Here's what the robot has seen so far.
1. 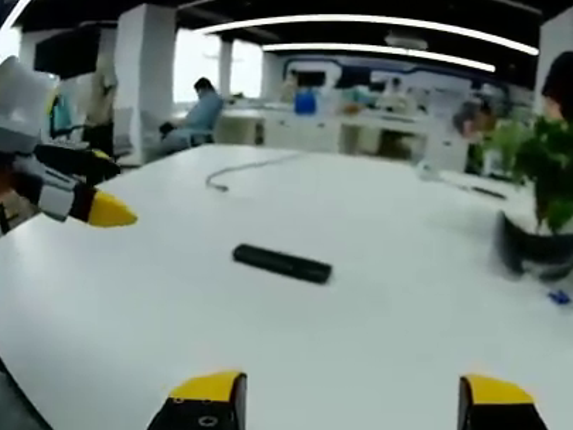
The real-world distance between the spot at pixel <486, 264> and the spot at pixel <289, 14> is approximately 5.53 m.
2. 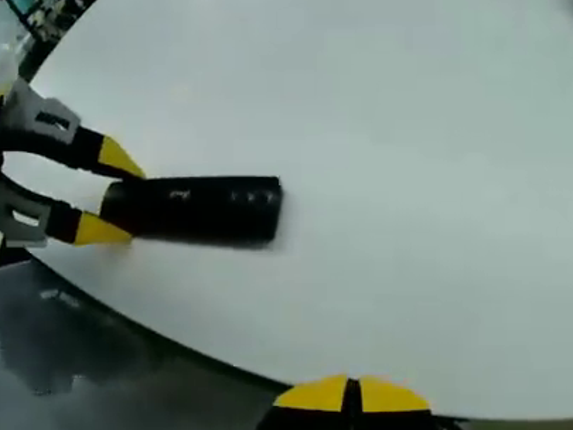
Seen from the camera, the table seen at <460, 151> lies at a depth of 0.16 m.
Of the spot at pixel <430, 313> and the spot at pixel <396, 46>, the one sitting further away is the spot at pixel <396, 46>.
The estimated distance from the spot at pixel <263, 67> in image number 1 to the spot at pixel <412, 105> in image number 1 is 3.09 m.
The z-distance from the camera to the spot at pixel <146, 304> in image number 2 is 0.19 m.
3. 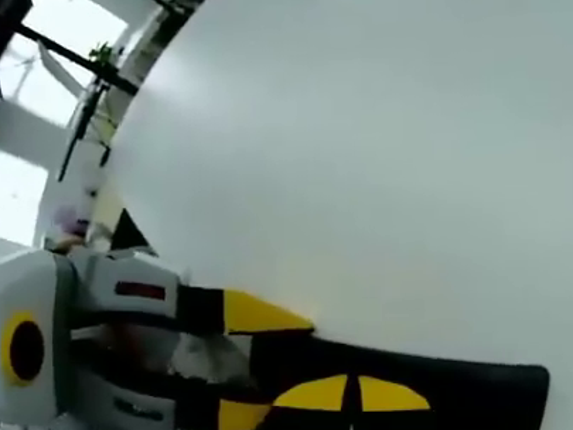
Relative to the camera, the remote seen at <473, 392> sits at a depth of 0.09 m.
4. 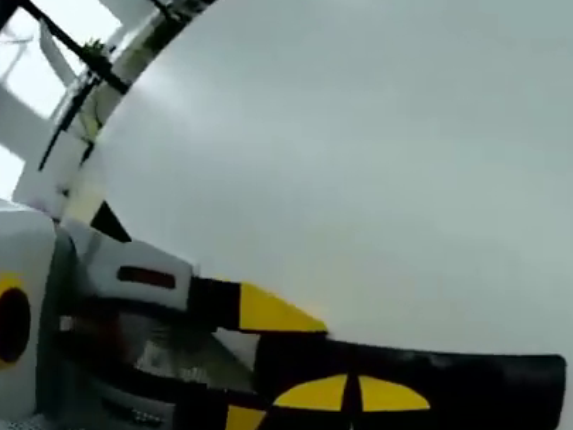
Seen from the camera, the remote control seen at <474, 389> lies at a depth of 0.09 m.
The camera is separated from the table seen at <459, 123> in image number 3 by 0.14 m.
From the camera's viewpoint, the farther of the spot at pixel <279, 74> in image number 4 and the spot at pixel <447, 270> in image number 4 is the spot at pixel <279, 74> in image number 4.
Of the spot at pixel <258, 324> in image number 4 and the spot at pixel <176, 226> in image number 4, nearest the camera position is the spot at pixel <258, 324> in image number 4.
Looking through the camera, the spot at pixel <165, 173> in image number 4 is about 0.31 m away.
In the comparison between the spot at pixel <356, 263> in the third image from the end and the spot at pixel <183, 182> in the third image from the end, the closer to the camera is the spot at pixel <356, 263> in the third image from the end.
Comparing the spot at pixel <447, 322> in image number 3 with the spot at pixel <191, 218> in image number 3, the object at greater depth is the spot at pixel <191, 218> in image number 3.
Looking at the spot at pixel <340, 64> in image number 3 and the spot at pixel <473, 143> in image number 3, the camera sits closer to the spot at pixel <473, 143> in image number 3.
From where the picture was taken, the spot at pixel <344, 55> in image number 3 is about 0.21 m away.
